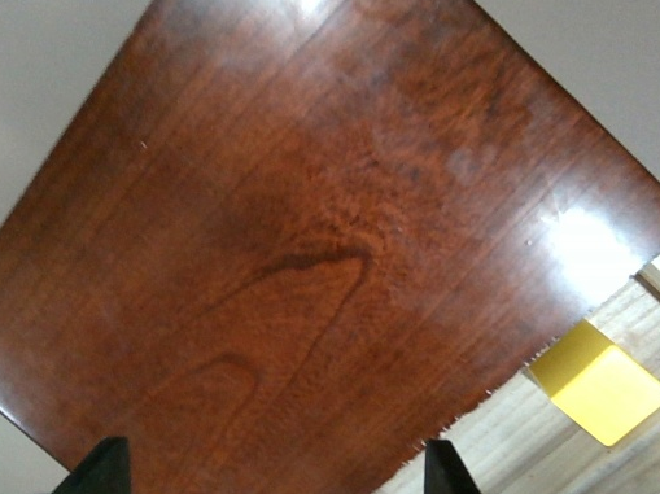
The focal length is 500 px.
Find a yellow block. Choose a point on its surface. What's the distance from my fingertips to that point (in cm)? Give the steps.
Where the fingertips would meet: pixel (277, 465), depth ~ 16.4 cm
Yellow block: pixel (603, 389), depth ~ 29.3 cm
Ahead = object depth - fingertip depth = 29.3 - 16.4 = 12.9 cm
Right of the fingertips ~ 18.3 cm
Down from the fingertips ~ 0.5 cm
Distance = sqrt(ahead**2 + right**2 + down**2) = sqrt(12.9**2 + 18.3**2 + 0.5**2) = 22.4 cm
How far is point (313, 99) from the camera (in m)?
0.239
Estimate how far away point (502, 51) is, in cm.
22.3
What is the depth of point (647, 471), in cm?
30.1
